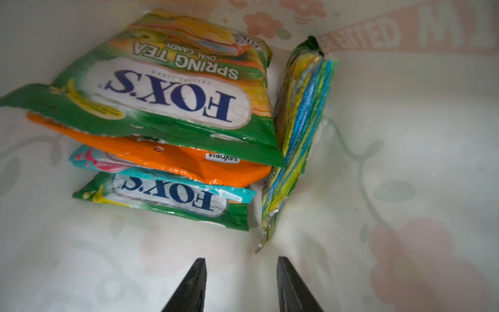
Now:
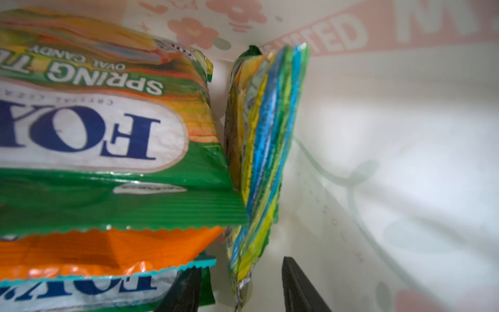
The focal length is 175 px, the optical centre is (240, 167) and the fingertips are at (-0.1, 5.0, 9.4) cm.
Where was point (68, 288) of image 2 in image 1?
[167, 195]
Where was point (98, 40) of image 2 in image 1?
[199, 38]
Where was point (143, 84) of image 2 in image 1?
[226, 71]
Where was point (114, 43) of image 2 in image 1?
[208, 39]
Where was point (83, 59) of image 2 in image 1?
[192, 52]
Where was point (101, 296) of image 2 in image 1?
[183, 204]
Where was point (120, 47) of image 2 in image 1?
[212, 42]
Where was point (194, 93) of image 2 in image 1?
[258, 79]
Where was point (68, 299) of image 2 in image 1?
[167, 200]
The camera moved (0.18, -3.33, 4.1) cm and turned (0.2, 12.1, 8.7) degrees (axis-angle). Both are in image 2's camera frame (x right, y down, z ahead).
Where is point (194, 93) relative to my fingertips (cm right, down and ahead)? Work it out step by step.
Same point in image 1: (258, 79)
Lens distortion: small, but non-square pixels can throw off triangulation
Depth by eye ≈ 9.8 cm
Right of the camera ≈ -2.6 cm
Down from the camera ≈ -3.9 cm
Offset = (right, down, depth) − fingertips = (-2.6, -3.9, 9.8) − (-0.1, 5.0, 9.4) = (-2.5, -8.9, 0.4) cm
Between the fingers? no
